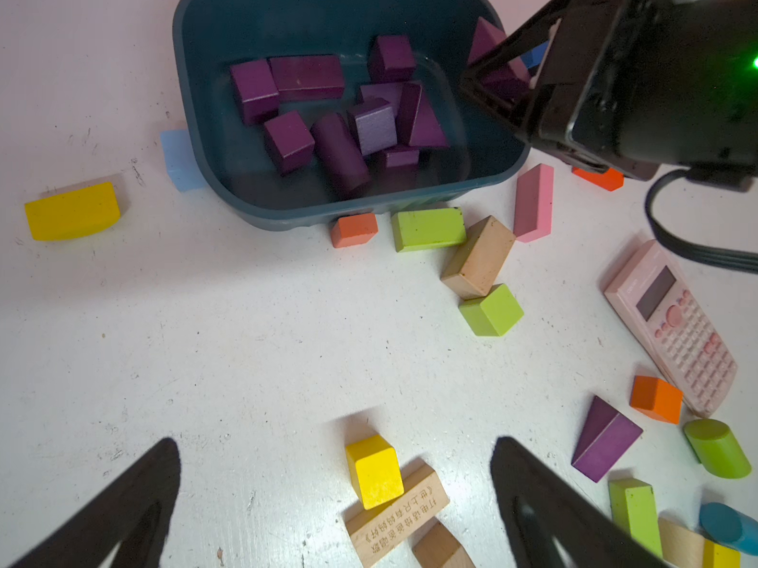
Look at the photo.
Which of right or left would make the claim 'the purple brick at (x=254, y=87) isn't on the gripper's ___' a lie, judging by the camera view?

left

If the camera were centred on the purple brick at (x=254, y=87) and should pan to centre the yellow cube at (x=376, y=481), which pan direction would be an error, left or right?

left

